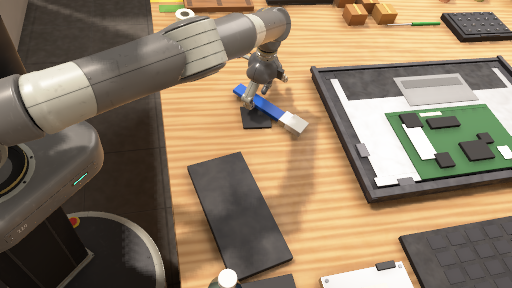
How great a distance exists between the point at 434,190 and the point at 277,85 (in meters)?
0.597

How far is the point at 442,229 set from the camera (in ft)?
3.360

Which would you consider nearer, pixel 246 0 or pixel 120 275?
pixel 120 275

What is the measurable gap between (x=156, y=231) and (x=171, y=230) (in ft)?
0.217

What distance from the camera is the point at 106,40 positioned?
2.466 m

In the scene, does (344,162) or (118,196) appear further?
(118,196)

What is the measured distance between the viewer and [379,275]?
918 mm

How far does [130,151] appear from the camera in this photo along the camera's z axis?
196.1 cm

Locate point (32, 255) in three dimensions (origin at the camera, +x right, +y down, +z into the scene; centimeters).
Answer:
(-62.3, 31.1, 106.0)

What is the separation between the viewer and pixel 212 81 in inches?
50.80

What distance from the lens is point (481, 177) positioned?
1.112m

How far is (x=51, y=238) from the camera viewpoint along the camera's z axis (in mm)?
1097

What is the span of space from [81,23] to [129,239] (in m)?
1.764

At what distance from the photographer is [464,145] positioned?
1.176 m

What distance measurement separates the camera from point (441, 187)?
1.072 meters

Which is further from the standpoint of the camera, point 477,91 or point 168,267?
point 168,267

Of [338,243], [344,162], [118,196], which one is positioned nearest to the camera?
[338,243]

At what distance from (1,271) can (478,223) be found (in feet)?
4.196

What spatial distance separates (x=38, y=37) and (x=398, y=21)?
213.6cm

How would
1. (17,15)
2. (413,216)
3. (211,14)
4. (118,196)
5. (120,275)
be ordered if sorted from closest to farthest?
1. (413,216)
2. (120,275)
3. (211,14)
4. (118,196)
5. (17,15)

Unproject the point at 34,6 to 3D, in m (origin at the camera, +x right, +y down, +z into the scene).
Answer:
(-1.509, -0.937, 2.588)

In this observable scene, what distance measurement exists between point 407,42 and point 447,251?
36.55 inches

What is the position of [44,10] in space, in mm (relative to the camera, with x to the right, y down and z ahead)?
(-1433, -905, 2575)
